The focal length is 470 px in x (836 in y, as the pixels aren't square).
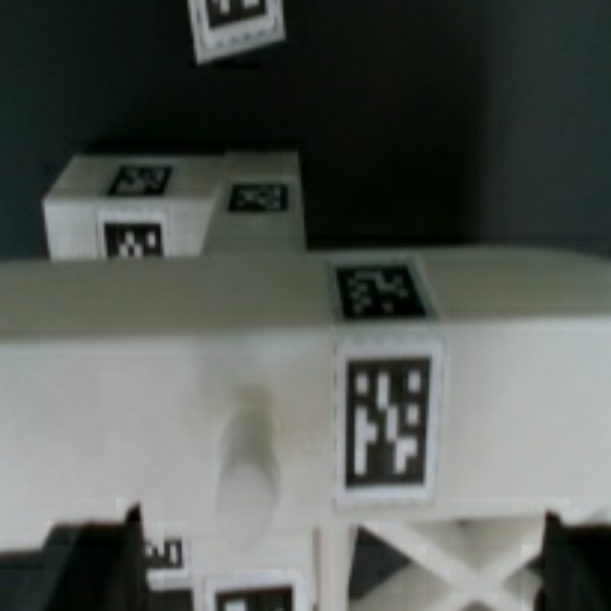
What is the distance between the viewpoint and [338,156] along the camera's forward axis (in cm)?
19.8

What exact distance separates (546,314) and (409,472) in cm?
3.8

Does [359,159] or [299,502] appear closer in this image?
[299,502]

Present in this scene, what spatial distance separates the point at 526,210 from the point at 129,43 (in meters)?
0.17

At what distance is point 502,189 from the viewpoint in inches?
8.08

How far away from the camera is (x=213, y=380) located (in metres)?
0.10

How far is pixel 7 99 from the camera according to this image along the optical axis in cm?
18.6

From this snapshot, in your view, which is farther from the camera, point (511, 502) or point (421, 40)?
point (421, 40)

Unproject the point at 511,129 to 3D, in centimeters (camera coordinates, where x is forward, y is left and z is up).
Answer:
(20.0, -8.8, 4.2)

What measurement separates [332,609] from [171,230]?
9.1 centimetres

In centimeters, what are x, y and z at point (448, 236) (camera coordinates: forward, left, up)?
(20.9, -6.4, 1.7)

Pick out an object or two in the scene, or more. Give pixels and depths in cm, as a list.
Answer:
- chair (302,347): 10.4 cm
- small rounded peg (248,451): 9.4 cm
- black-and-white marker tag (388,421): 11.0 cm

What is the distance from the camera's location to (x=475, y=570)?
13.1 centimetres

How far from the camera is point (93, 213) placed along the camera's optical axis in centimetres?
16.5

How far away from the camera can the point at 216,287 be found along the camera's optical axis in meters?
0.12

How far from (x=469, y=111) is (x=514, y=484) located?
109 millimetres

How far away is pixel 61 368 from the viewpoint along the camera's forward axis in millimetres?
101

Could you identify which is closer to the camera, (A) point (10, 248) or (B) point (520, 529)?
(B) point (520, 529)
